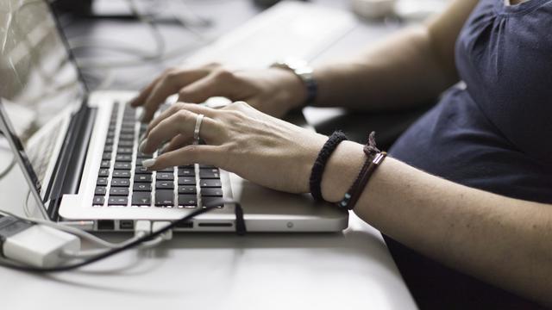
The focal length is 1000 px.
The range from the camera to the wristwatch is 1051mm.
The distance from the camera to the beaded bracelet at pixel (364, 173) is 821mm.
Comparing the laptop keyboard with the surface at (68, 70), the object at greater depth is the surface at (68, 70).
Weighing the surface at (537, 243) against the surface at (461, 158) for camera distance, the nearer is the surface at (537, 243).
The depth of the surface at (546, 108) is 858mm.
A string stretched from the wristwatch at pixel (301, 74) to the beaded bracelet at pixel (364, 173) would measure 254mm.
